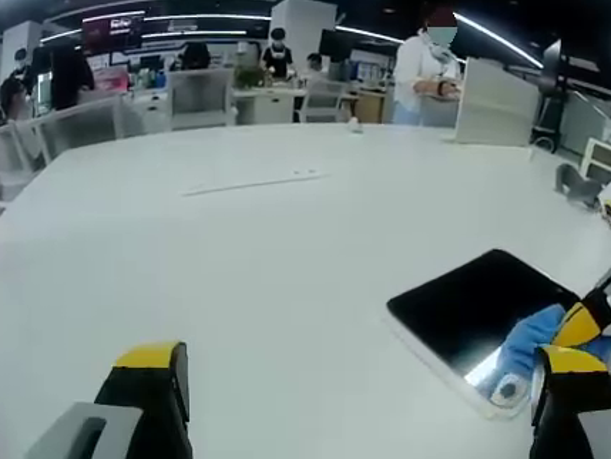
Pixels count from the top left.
Question: Which is closest to the camera between pixel (x=373, y=347) and the desk at (x=247, y=264)?
Answer: pixel (x=373, y=347)

Question: Between pixel (x=423, y=412) and pixel (x=111, y=129), which is nearer the lens?
Answer: pixel (x=423, y=412)

Question: From where this photo was taken, how far away is pixel (x=385, y=436), in cm? Leave out the unit.
Answer: 17

Question: Need depth of pixel (x=423, y=456) from the camera. Answer in cm. Leave out the unit.
Answer: 15

Question: Give me the range from the camera to pixel (x=305, y=3). Answer in cm. Leave out the unit.
Answer: 278

Question: Looking at this photo, what's the depth of pixel (x=415, y=438), in cm? Leave out the unit.
Answer: 17

